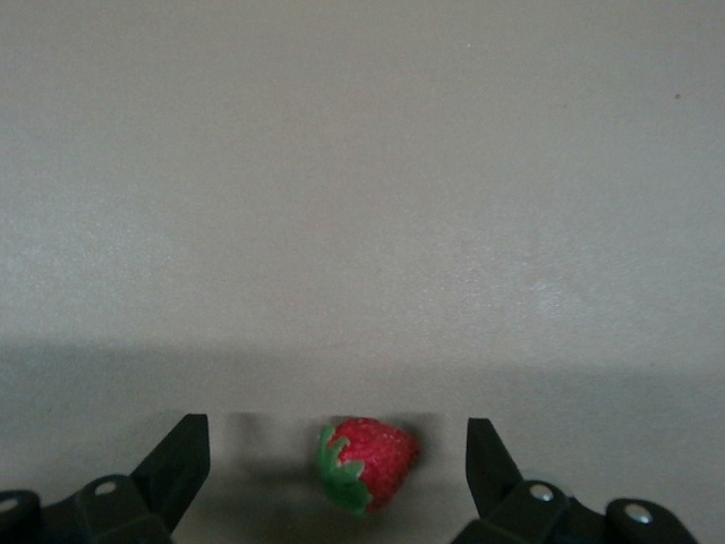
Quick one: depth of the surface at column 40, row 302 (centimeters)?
About 16.1 cm.
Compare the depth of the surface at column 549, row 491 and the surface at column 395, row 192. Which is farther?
The surface at column 395, row 192 is deeper.
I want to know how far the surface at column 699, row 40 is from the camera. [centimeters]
Close to 19.7 cm.
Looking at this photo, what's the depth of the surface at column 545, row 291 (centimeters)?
The camera is 17.8 cm from the surface at column 545, row 291.
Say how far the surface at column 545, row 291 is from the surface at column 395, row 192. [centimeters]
I'd say 7.3 cm.
